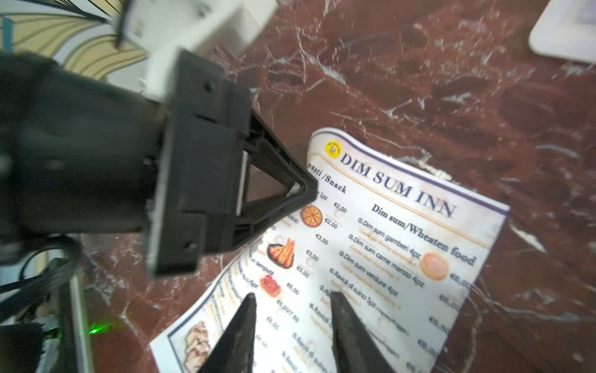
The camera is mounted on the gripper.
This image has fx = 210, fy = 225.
Could you work out how far sideways the hand has to go to line up with the menu at x=386, y=258 in m?
0.058 m right or so.
How far in front of the tool tip does the menu at x=386, y=258 sit along the approach axis, ignoring sideways offset in m?
Estimated 0.037 m.
